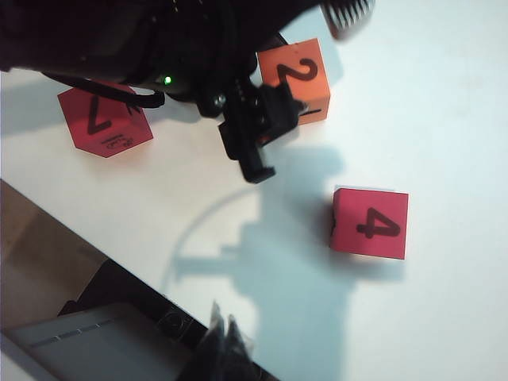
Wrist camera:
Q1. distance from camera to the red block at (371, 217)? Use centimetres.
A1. Around 27.3 centimetres.

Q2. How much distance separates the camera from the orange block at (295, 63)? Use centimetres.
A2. About 28.5 centimetres.

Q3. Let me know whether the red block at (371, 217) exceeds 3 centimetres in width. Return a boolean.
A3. true

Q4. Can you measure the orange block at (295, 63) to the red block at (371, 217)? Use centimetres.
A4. approx 13.3 centimetres

